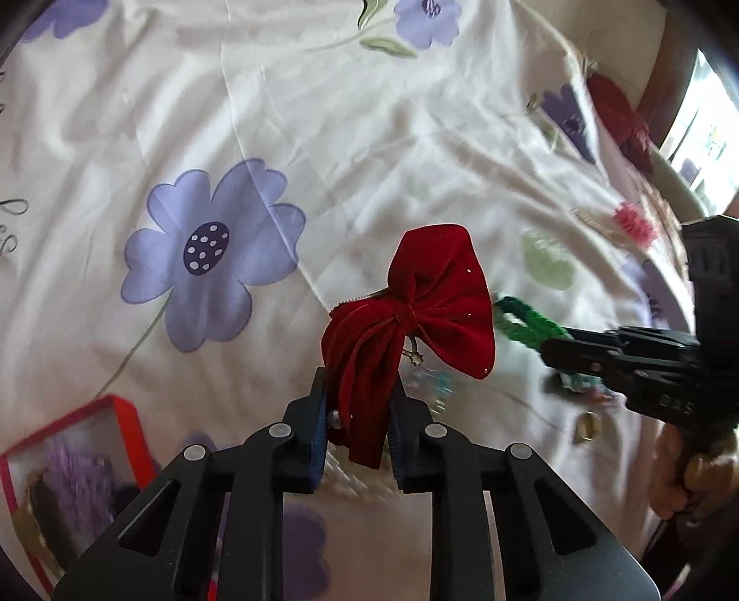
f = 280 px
Q: camera to point [422, 363] distance pls
a) 0.25 m
b) 0.36 m
c) 0.17 m
d) 0.51 m
A: c
Q: Ranking the bedsheet near [369, 138] and point [309, 432] by distance from the camera, which comes out farther?
a) the bedsheet near [369, 138]
b) point [309, 432]
A: a
Q: Which is the more distant of point [585, 366] and point [376, 260]?
a) point [585, 366]
b) point [376, 260]
A: b
Q: camera to point [390, 408] longer than camera to point [347, 231]?
a) No
b) Yes
A: a
Q: What's the range from the camera to point [155, 429]?
a) 0.03 m
b) 0.07 m
c) 0.14 m
d) 0.30 m
A: c
Q: Work out how far point [347, 231] is from the bedsheet near [369, 138].
a) 0.07 m
b) 0.04 m
c) 0.02 m
d) 0.12 m
A: d
